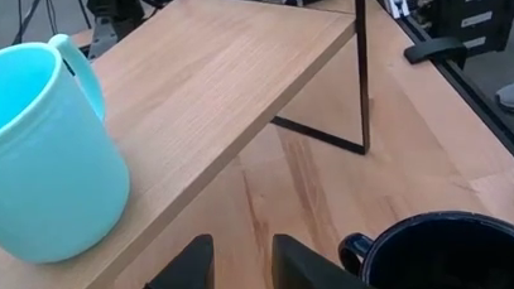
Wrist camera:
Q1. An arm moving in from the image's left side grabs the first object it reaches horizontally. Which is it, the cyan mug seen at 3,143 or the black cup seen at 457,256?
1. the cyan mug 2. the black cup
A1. 1. the cyan mug

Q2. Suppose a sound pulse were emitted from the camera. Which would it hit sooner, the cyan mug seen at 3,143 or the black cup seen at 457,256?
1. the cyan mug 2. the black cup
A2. 1. the cyan mug

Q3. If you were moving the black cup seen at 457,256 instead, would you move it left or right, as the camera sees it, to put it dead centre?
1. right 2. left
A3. 2. left

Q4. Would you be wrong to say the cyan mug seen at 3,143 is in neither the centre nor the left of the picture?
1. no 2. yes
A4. 2. yes

